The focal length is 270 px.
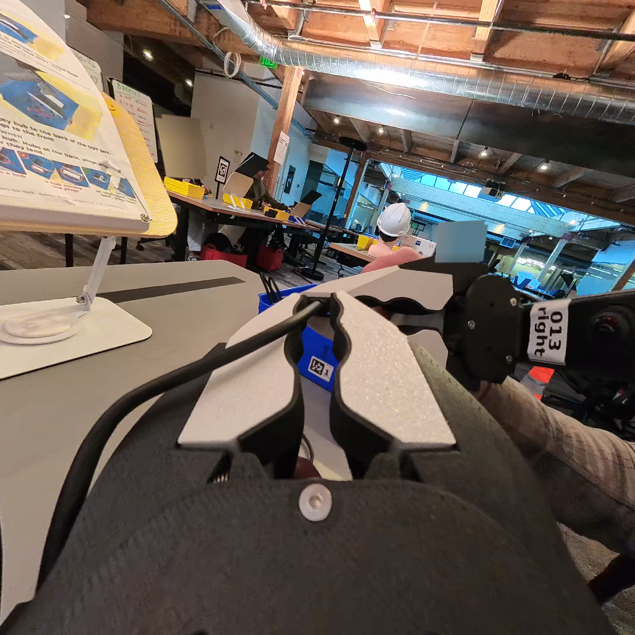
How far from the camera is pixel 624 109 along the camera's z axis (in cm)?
255.5

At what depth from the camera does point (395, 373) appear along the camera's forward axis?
3.19 inches

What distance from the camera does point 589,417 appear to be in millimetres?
2078

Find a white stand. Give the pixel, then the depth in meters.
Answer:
[100, 270], 0.396 meters

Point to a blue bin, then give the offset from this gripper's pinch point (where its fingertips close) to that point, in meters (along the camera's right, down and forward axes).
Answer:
(314,357), offset (-0.005, 0.075, 0.282)

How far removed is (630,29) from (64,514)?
4.400 m

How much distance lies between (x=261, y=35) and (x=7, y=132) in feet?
15.390

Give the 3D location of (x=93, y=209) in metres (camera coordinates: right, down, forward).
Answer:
(-0.264, -0.128, 0.314)

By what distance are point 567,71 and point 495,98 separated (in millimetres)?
857

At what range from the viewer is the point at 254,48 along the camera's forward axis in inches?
141.57

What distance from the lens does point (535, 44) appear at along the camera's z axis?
9.390 feet

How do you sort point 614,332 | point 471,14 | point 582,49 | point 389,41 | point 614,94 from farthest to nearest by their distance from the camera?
point 389,41 → point 471,14 → point 582,49 → point 614,94 → point 614,332

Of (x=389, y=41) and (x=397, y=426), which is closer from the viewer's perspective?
(x=397, y=426)

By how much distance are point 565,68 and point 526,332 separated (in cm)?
464.2

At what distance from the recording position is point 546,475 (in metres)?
0.250

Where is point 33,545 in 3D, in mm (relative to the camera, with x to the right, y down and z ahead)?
(-190, 153, 179)

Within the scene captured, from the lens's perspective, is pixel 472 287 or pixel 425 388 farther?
pixel 472 287

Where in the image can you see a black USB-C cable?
(192, 367)

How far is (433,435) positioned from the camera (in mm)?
64

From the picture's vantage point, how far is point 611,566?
1.516 ft
